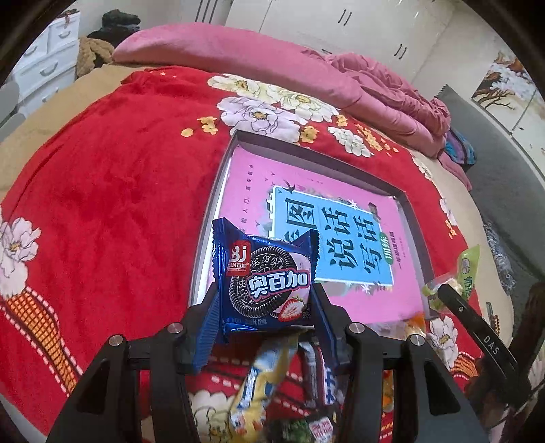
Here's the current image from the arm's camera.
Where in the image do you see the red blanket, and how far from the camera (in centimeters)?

(112, 211), 16.7 cm

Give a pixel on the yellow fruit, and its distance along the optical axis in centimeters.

not in view

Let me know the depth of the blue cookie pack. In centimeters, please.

10.8 cm

